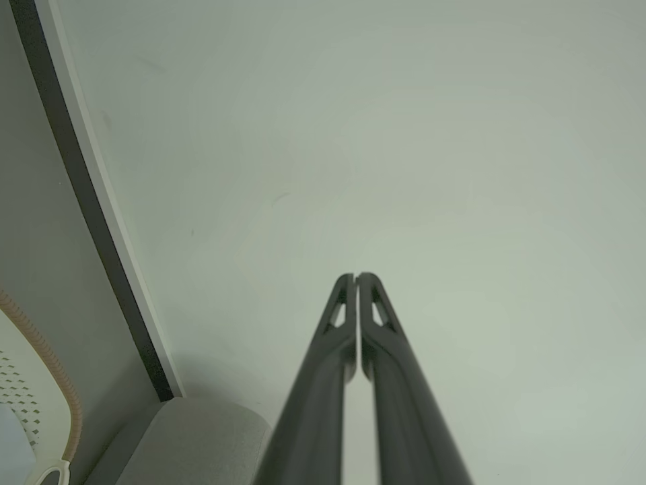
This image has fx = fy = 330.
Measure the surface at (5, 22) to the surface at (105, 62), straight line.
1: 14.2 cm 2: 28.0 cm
1
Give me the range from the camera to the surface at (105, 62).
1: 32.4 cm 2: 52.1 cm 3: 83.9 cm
2
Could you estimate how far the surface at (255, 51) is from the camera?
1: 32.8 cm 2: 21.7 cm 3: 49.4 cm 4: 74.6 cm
3
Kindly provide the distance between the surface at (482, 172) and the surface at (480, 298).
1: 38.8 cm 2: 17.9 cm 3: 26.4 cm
3
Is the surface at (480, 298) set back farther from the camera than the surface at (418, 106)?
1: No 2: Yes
2
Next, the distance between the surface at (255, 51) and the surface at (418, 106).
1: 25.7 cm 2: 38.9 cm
1
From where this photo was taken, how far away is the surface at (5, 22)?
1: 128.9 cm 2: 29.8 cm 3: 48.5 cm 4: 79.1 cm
3
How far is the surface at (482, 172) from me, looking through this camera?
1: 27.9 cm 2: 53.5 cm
2
